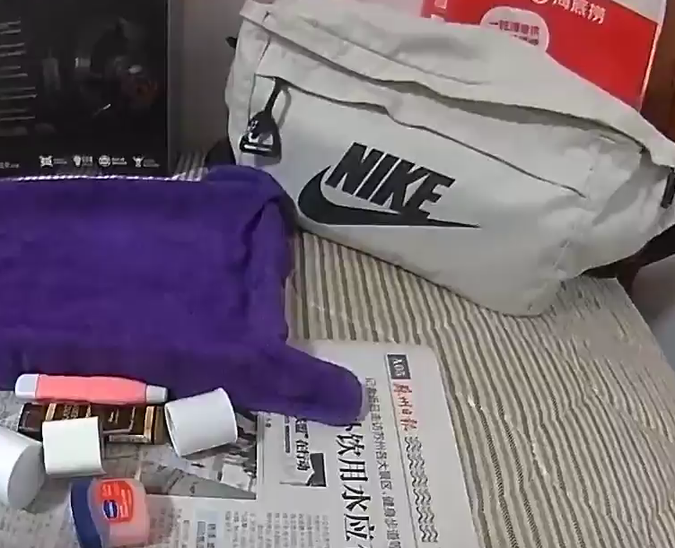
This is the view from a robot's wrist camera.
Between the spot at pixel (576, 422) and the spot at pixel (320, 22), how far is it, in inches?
About 13.9 inches.
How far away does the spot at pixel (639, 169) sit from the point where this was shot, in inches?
About 15.3 inches.
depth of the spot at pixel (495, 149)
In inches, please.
About 15.7 inches.
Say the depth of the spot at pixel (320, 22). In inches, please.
About 16.7 inches.
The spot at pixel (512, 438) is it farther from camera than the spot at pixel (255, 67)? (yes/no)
No.
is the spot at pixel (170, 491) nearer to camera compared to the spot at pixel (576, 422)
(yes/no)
Yes.
